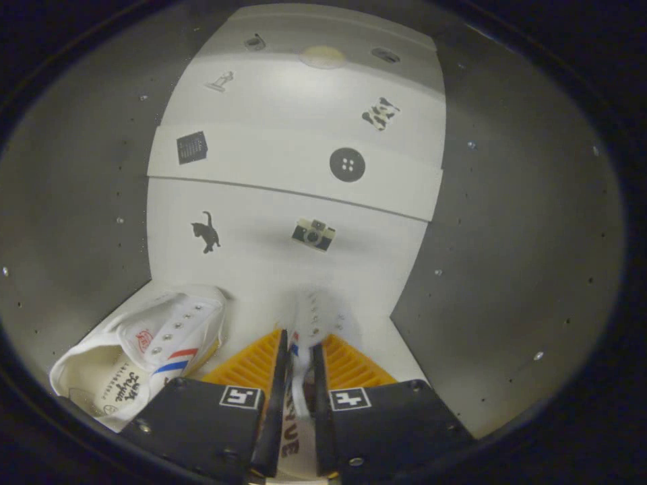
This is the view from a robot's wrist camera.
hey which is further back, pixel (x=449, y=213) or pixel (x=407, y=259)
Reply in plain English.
Between pixel (x=449, y=213) and pixel (x=407, y=259), the one lying at greater depth is pixel (x=407, y=259).
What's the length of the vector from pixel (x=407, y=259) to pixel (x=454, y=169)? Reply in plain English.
The actual distance between pixel (x=407, y=259) and pixel (x=454, y=169) is close to 0.138 m.
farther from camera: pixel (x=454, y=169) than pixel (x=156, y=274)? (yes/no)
no
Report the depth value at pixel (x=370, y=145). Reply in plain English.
Relative to the camera, pixel (x=370, y=145) sits at a depth of 0.217 m.
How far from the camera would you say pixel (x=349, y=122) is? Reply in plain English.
The z-distance from the camera to pixel (x=349, y=122) is 0.208 m.
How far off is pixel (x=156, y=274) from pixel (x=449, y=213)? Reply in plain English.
The real-world distance between pixel (x=449, y=213) and pixel (x=156, y=274) is approximately 0.379 m.
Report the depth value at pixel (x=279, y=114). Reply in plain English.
The camera sees pixel (x=279, y=114) at a depth of 0.197 m.
